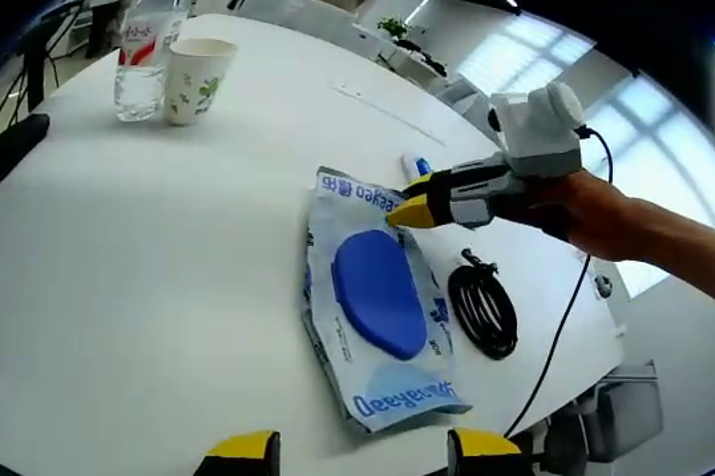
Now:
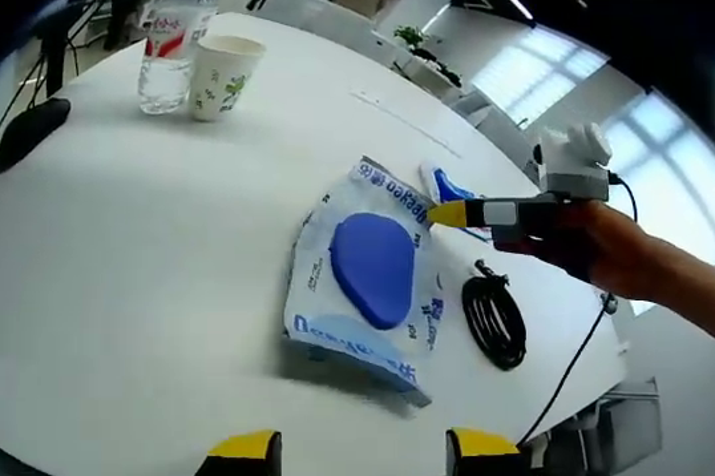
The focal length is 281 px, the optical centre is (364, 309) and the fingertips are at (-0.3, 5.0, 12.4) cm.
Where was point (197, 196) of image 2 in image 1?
[174, 201]
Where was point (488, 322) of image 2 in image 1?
[477, 312]
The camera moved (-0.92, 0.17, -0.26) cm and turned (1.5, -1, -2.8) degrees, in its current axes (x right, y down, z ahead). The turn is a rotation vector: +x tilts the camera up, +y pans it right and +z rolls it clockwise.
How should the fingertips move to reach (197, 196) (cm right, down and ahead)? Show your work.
Match in image 1: (174, 201)
Lens distortion: too large to triangulate
Estimated depth ≈ 16.0 cm
Right of the camera ≈ -11.8 cm
Down from the camera ≈ -8.0 cm
From the fingertips = (right, down, depth) - fingertips = (-11.8, -8.0, 16.0) - (-0.3, 5.0, 12.4) = (-11.5, -13.0, 3.6) cm
Between the fingers? no
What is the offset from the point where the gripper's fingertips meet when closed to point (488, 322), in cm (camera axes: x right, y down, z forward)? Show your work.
Match in image 1: (477, 312)
Lens distortion: small
Corrected for the turn = (477, 312) rotated by (-1.5, 1, 2.8) degrees = (482, 325)
Disparity in x = 482 - 488 = -6 px, too small to triangulate
Estimated depth ≈ 27.1 cm
Right of the camera ≈ 12.8 cm
Down from the camera ≈ 1.3 cm
From the fingertips = (right, down, depth) - fingertips = (12.8, 1.3, 27.1) - (-0.3, 5.0, 12.4) = (13.1, -3.7, 14.7) cm
Between the fingers? no
